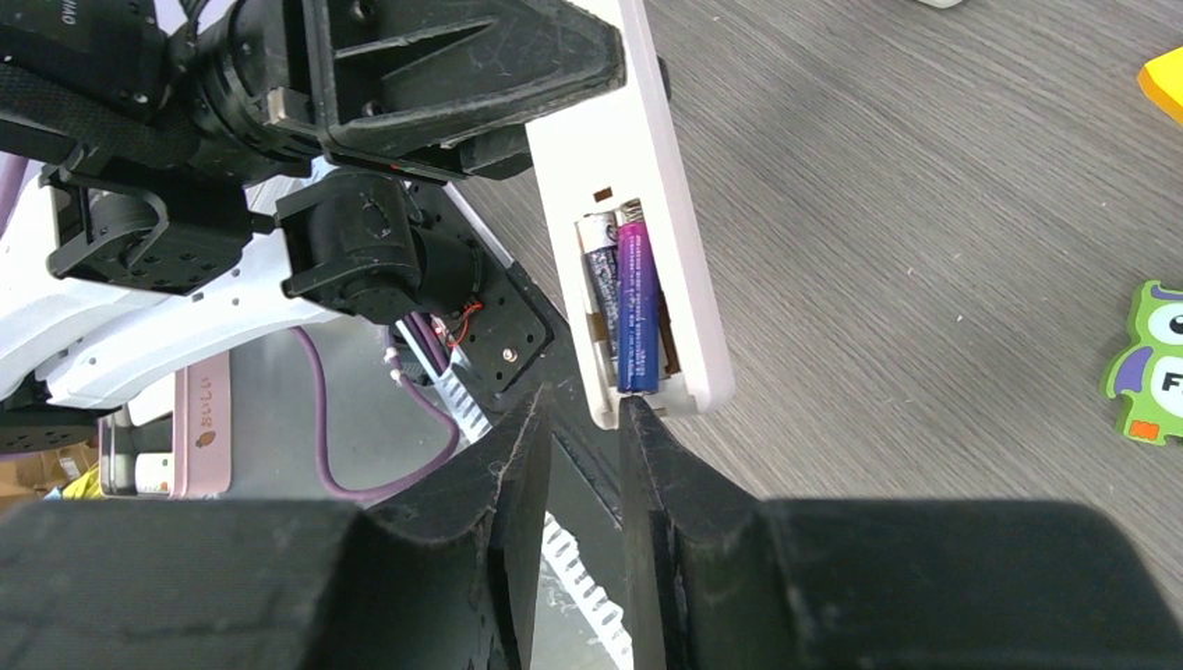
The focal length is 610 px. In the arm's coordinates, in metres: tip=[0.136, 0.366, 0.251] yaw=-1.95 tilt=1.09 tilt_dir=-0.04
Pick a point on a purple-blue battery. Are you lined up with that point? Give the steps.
Purple-blue battery: at (636, 300)
Going straight down, the gripper lands at: (601, 405)
Offset right in the image ≈ 0.012 m
Offset up in the image ≈ 0.025 m
Image right, in the arm's axes = (cos(yaw), sin(yaw)) = (cos(-1.95), sin(-1.95)) = (-0.370, -0.929)
Image up, in the arm's axes = (-sin(yaw), cos(yaw)) = (0.929, -0.370)
Move = offset right · image right + offset up · image up = 0.012 · (-0.370, -0.929) + 0.025 · (0.929, -0.370) = (0.019, -0.020) m
New position = tip + move = (0.136, 0.366) + (0.019, -0.020) = (0.155, 0.346) m
Length of the move = √(0.019² + (-0.020)²) = 0.028 m
Lined up (within 0.02 m)? 0.028 ≥ 0.02, so no
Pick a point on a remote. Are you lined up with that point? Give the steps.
Remote: at (656, 168)
Going straight down, the gripper lands at: (601, 405)
Offset right in the image ≈ 0.021 m
Offset up in the image ≈ 0.057 m
Image right, in the arm's axes = (cos(yaw), sin(yaw)) = (cos(-1.95), sin(-1.95)) = (-0.370, -0.929)
Image up, in the arm's axes = (-sin(yaw), cos(yaw)) = (0.929, -0.370)
Move = offset right · image right + offset up · image up = 0.021 · (-0.370, -0.929) + 0.057 · (0.929, -0.370) = (0.045, -0.041) m
New position = tip + move = (0.136, 0.366) + (0.045, -0.041) = (0.181, 0.325) m
Length of the move = √(0.045² + (-0.041)²) = 0.061 m
Lined up (within 0.02 m)? 0.061 ≥ 0.02, so no
